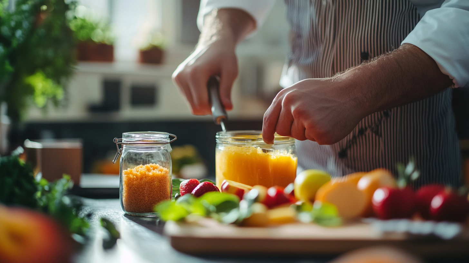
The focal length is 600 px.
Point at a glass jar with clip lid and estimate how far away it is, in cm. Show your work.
Location: (144, 171)
Edge pixels: (141, 215), (146, 131)
Span in the image = √((146 - 141)² + (215 - 131)²) = 84 px
True span ≈ 12.1 cm
Distance = focal length × true span / span in the image = 600 × 12.1 / 84 = 86.4 cm
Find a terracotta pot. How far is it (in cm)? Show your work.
Location: (94, 52)
Edge pixels: (77, 50), (113, 53)
Span in the image = √((113 - 77)² + (53 - 50)²) = 36 px
True span ≈ 14.5 cm
Distance = focal length × true span / span in the image = 600 × 14.5 / 36 = 241.7 cm
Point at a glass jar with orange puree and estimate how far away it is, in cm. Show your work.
Location: (254, 159)
Edge pixels: (215, 153), (296, 164)
Span in the image = √((296 - 215)² + (164 - 153)²) = 82 px
True span ≈ 12.5 cm
Distance = focal length × true span / span in the image = 600 × 12.5 / 82 = 91.5 cm
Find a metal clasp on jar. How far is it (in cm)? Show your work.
Location: (138, 143)
Edge pixels: (117, 148), (177, 137)
Span in the image = √((177 - 117)² + (148 - 137)²) = 61 px
True span ≈ 8.9 cm
Distance = focal length × true span / span in the image = 600 × 8.9 / 61 = 87.5 cm
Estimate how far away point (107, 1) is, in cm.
250.7
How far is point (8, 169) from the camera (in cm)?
73.7
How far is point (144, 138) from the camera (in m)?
0.861
